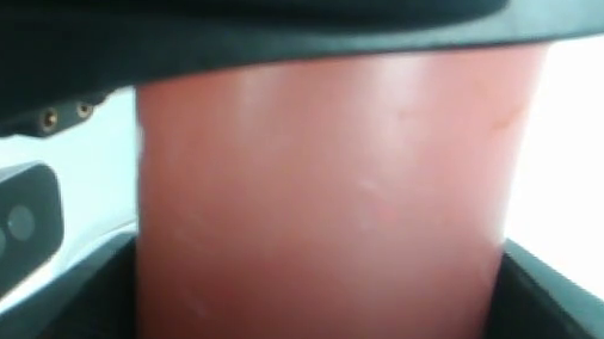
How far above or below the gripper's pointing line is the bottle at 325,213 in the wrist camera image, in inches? 1.6 up
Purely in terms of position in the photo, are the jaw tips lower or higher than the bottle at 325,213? lower
